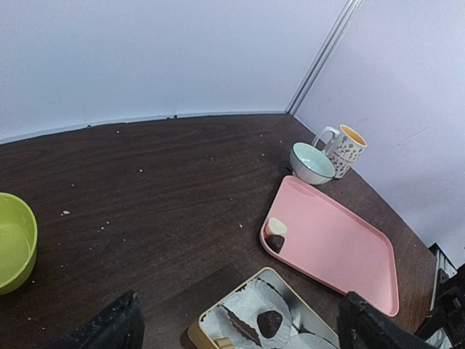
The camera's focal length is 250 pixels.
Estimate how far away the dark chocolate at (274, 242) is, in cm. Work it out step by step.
Actual size ≈ 2.8 cm
Edges: (265, 237), (282, 246)
Size in pixels = √((282 − 265)² + (246 − 237)²) = 19 px
Depth = focal length × actual size ÷ size in pixels = 250 × 2.8 ÷ 19 = 36.8 cm
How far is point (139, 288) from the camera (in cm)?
23.9
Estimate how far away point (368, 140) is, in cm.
72.0
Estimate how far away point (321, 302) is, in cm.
31.8
